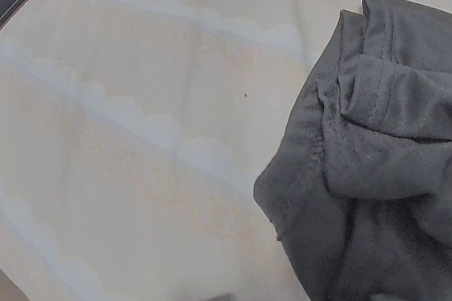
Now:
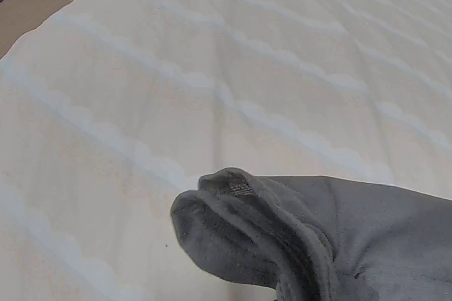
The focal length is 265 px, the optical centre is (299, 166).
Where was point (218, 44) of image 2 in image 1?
out of view
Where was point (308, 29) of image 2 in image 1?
out of view
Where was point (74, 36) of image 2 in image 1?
out of view
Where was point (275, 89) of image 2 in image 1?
out of view
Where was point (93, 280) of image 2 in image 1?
[155, 139]
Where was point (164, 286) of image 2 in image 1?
[244, 135]
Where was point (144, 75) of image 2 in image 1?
out of view
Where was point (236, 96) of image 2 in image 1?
out of view
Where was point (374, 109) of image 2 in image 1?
out of view
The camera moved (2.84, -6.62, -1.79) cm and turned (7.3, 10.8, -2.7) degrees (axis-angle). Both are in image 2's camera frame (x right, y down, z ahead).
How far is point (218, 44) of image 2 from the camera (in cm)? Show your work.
Match in image 1: out of view, so can't triangulate
Depth ~ 21.9 cm
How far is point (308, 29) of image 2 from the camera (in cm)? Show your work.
Match in image 1: out of view, so can't triangulate
Depth ~ 26.3 cm
